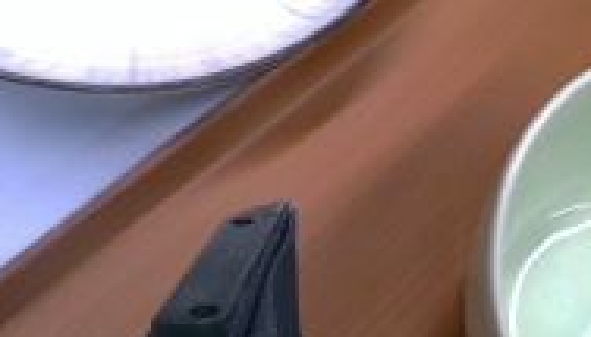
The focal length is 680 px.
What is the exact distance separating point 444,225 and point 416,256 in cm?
1.3

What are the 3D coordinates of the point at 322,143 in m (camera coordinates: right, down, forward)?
(0.009, -0.007, 0.201)

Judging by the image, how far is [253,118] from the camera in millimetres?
199

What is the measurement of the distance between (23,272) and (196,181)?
49 millimetres

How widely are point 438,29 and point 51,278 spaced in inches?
5.38

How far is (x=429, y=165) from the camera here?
203 millimetres

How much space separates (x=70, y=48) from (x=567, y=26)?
6.23 inches

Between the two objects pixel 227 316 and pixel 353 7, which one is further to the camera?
pixel 353 7

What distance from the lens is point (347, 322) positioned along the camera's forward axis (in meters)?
0.18

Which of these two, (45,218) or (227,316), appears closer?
(227,316)

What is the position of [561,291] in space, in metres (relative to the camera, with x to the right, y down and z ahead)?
(0.078, 0.036, 0.190)

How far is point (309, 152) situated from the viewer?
7.86 inches

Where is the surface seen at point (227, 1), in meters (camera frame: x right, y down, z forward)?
(-0.019, -0.049, 0.209)

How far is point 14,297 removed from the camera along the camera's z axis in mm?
174

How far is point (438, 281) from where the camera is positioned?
7.46 inches

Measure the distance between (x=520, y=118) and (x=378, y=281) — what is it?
0.07 meters

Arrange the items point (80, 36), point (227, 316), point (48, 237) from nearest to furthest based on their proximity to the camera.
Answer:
point (227, 316), point (48, 237), point (80, 36)

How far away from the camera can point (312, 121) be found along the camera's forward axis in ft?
0.67

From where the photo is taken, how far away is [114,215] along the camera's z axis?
183mm

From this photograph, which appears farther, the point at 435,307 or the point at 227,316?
the point at 435,307

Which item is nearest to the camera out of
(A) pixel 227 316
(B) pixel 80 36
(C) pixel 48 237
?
(A) pixel 227 316

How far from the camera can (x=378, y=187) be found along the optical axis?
0.651 feet

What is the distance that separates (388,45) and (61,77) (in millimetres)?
96
